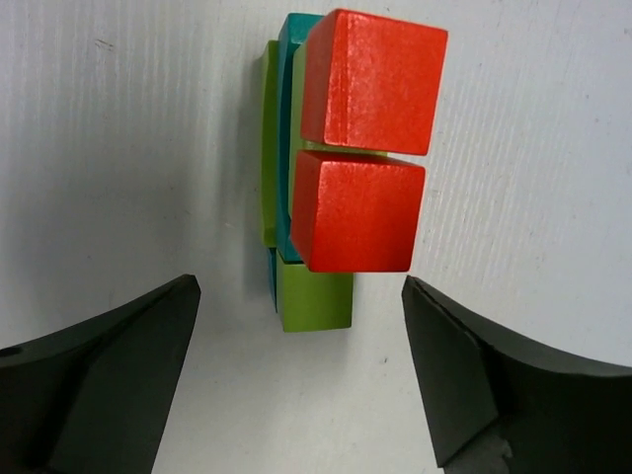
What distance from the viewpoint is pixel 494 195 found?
0.637 feet

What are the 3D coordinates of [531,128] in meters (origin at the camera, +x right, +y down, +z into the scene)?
(0.107, -0.057, 0.191)

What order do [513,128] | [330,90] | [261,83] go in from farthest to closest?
1. [513,128]
2. [261,83]
3. [330,90]

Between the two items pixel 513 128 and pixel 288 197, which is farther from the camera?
pixel 513 128

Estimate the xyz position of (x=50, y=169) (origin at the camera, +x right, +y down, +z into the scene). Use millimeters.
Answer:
(-103, -29, 149)

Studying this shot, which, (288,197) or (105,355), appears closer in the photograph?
(105,355)

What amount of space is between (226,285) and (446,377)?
10.5cm

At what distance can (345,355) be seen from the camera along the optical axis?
0.197m

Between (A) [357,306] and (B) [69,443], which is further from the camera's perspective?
(A) [357,306]

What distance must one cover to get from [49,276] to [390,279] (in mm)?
151

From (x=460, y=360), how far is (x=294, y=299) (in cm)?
5.7

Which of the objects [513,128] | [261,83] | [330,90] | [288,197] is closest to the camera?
[330,90]

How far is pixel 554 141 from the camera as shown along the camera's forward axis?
0.639ft

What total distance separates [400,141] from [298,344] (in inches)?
5.24

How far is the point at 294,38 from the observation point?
11.2 centimetres

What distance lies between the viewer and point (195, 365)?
180 mm

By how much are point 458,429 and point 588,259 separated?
174 millimetres

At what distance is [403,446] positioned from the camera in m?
0.218

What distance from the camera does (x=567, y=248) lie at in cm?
21.2

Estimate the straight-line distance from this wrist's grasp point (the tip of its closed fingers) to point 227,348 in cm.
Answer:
5.8

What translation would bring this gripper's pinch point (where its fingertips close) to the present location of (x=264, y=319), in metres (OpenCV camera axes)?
(-0.018, 0.019, 0.033)

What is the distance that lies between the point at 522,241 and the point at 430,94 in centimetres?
15.7

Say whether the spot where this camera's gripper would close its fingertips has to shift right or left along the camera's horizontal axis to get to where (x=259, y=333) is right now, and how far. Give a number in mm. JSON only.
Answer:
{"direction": "left", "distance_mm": 21}

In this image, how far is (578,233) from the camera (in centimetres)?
21.1

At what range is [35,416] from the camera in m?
0.065

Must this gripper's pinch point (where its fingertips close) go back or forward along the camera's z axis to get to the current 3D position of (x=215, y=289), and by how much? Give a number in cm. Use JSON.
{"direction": "forward", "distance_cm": 2.5}

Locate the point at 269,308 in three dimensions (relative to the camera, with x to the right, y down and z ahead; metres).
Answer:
(-0.022, 0.031, 0.182)
